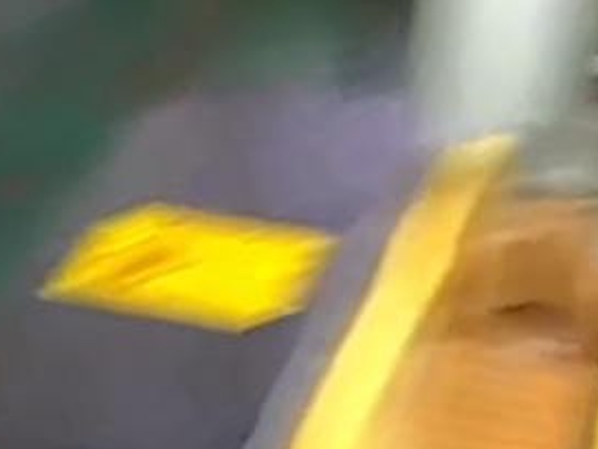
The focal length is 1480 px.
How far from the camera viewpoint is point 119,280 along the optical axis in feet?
2.736

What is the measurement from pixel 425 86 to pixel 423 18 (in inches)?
1.94

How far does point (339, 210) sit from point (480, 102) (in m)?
0.323

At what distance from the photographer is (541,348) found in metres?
0.894

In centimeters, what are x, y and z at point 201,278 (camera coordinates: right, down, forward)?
(-5.5, 3.0, 83.2)

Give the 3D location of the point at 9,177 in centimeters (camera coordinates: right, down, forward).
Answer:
(-27.9, -4.5, 145.0)

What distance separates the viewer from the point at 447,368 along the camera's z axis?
34.28 inches

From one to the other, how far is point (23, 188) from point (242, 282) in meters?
0.672

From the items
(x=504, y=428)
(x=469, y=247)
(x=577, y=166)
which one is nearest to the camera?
(x=504, y=428)

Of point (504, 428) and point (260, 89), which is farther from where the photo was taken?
point (260, 89)

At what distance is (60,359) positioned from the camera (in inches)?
58.29

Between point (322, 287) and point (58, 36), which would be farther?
point (58, 36)

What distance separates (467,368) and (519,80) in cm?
26.1

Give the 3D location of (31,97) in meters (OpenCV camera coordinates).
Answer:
(-0.253, -0.120, 1.429)

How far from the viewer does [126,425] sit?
1491 mm

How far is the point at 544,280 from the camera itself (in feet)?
2.991

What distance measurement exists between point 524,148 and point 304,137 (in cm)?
34.5

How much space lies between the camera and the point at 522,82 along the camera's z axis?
104.4cm

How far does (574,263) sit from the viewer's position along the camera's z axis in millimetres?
916

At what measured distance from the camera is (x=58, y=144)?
143.8 cm

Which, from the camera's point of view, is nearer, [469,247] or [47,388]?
[469,247]

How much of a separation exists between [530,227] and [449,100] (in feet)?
0.599

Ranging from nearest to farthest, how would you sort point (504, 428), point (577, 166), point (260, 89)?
point (504, 428) → point (577, 166) → point (260, 89)
